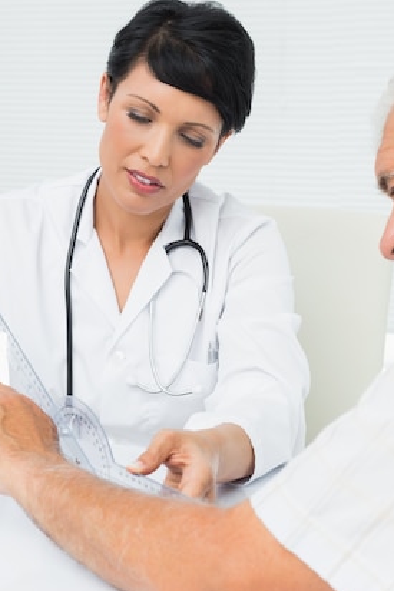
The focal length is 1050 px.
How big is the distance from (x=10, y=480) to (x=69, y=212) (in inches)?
29.6

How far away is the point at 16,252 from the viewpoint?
5.72ft

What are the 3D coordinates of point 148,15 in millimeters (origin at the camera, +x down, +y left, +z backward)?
(-448, 78, -1689)

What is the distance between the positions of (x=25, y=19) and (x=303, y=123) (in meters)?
1.21

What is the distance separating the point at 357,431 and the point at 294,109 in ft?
9.85

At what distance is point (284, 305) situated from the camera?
66.0 inches

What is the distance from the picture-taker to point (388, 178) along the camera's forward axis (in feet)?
3.51

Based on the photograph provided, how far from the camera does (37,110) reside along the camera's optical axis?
4.15 m

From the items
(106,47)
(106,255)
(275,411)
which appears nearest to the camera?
(275,411)

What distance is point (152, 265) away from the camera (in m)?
1.73

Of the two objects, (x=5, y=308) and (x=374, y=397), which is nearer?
(x=374, y=397)

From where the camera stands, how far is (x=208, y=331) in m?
1.69

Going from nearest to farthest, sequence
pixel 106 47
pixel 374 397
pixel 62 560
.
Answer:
pixel 374 397 < pixel 62 560 < pixel 106 47

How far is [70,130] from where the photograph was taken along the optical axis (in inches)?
161

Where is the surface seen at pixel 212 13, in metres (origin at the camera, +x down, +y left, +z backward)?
(-0.45, -0.03, -1.68)

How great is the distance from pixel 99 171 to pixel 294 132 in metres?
2.01

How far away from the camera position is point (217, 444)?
4.35ft

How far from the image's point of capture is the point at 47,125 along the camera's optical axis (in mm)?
4134

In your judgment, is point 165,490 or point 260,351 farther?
point 260,351

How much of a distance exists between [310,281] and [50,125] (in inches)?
97.1

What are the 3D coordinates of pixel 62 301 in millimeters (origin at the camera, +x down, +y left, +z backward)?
(9, 220, -1717)

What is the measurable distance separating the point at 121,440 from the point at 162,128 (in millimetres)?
499

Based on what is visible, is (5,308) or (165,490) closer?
(165,490)
